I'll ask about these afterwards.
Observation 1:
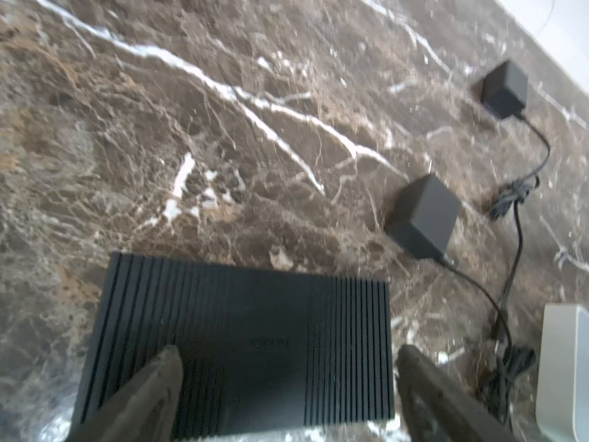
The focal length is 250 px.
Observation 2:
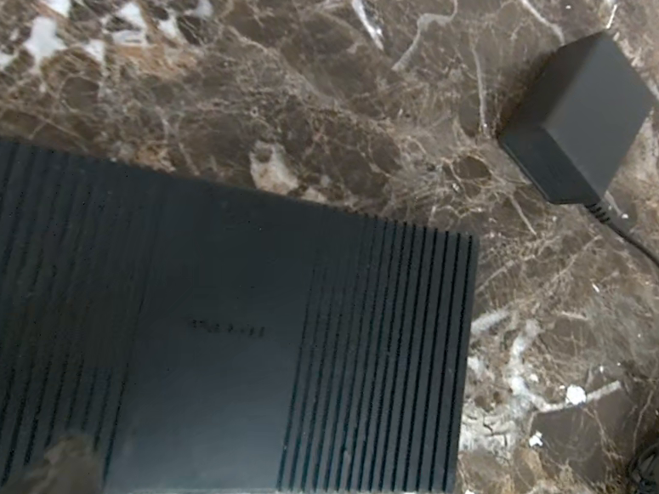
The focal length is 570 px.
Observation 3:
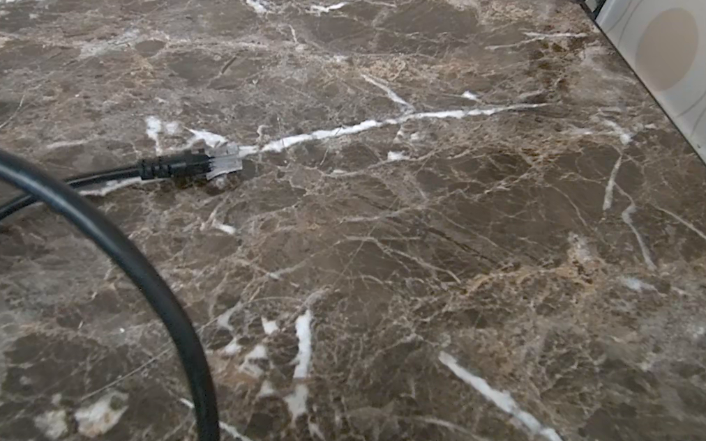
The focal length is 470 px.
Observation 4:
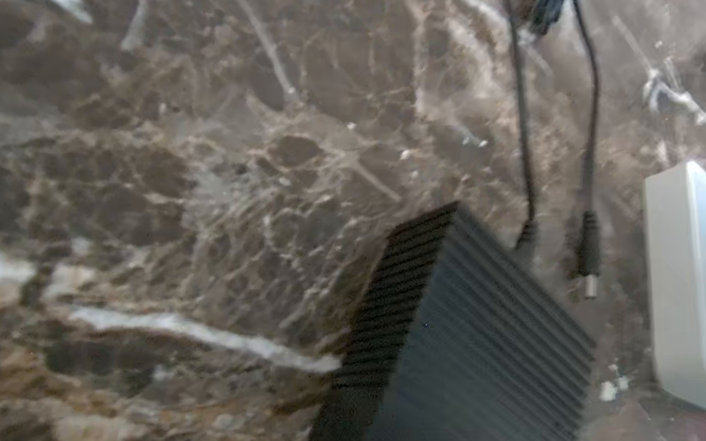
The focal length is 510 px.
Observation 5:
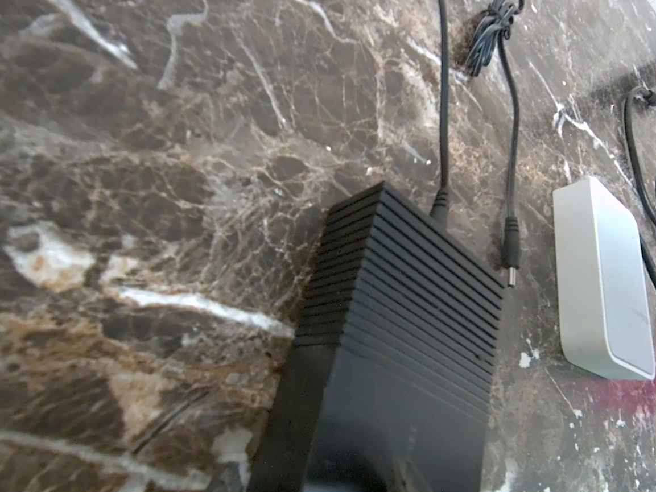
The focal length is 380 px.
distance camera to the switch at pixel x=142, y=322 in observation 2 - 138 mm
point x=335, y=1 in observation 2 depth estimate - 176 mm
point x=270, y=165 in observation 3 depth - 230 mm
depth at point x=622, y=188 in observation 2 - 228 mm
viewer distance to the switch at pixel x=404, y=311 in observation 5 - 110 mm
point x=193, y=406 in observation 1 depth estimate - 95 mm
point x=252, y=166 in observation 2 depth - 169 mm
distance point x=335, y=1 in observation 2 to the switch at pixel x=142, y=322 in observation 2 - 107 mm
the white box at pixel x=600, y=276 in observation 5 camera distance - 216 mm
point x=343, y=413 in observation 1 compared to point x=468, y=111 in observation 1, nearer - Point x=343, y=413 in observation 1
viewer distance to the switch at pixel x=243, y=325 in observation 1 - 108 mm
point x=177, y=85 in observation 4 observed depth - 126 mm
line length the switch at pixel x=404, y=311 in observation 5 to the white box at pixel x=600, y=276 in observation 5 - 166 mm
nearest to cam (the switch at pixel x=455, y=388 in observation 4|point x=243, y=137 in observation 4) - The switch at pixel x=455, y=388 in observation 4
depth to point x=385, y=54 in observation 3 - 298 mm
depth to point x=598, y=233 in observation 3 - 232 mm
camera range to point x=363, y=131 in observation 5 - 159 mm
